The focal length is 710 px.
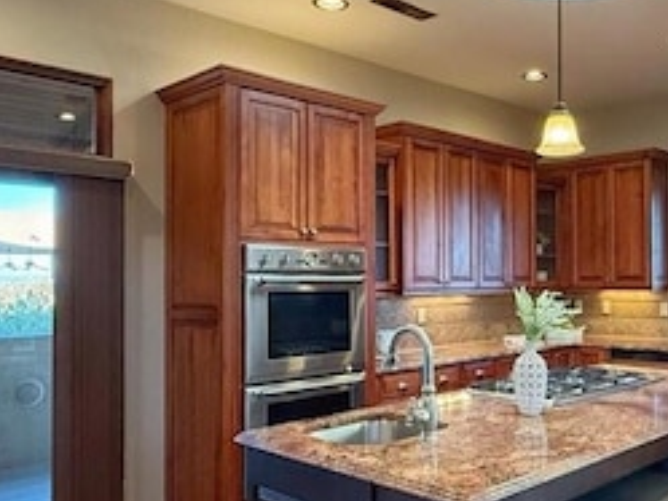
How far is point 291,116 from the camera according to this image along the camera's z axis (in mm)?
4083

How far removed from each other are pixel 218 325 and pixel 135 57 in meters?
1.56

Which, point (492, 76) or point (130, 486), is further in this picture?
point (492, 76)

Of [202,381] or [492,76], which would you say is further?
[492,76]

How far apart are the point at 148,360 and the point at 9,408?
668 millimetres

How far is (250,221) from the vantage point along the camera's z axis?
388cm

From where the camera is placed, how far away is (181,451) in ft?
13.3

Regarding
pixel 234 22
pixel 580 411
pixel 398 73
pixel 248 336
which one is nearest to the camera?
pixel 580 411

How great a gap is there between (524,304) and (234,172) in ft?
5.91

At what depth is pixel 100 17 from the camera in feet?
13.8

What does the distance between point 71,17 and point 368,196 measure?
1.72 m

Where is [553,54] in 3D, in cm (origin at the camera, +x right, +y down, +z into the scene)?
(155, -136, 485)

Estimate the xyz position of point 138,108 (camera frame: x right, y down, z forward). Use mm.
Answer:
(-985, -739, 4295)

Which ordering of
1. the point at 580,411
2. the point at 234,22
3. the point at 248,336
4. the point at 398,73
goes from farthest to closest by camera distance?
the point at 398,73 → the point at 234,22 → the point at 248,336 → the point at 580,411

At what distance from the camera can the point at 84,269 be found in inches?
158

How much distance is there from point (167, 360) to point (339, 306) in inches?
38.5

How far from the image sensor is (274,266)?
12.8ft

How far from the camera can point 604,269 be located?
5631 millimetres

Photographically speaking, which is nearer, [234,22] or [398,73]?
[234,22]

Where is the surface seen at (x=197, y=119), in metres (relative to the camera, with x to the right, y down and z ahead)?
(-0.66, -0.67, 4.11)

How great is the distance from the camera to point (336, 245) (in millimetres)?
4220

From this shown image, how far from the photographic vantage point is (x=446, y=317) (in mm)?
5662

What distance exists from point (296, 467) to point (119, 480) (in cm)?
205
